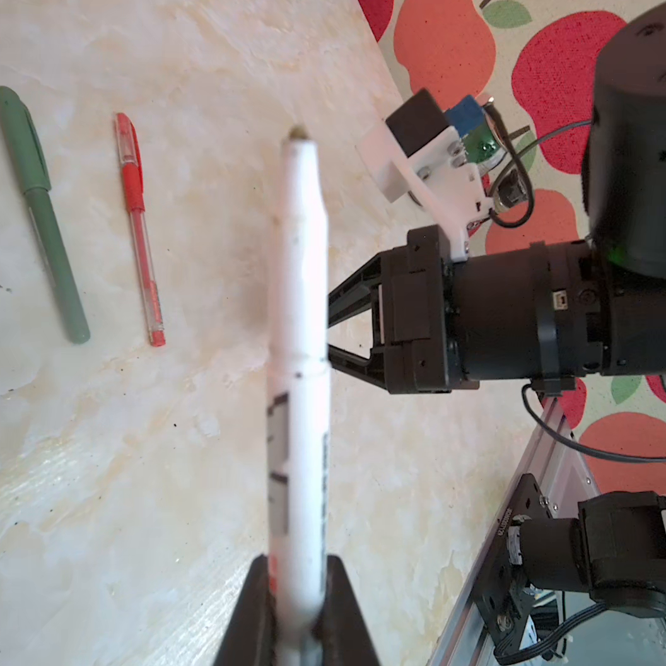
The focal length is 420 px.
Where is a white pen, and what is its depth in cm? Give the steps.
Position in the image: (297, 356)
Edge pixels: (267, 423), (330, 423)
Span in pixels = 330 − 267 = 63 px
Physical span ≈ 1.0 cm
Distance = focal length × physical span / span in pixels = 420 × 1.0 / 63 = 6.7 cm
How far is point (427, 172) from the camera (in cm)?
22.2
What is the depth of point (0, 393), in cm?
20.1
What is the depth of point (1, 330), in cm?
20.9
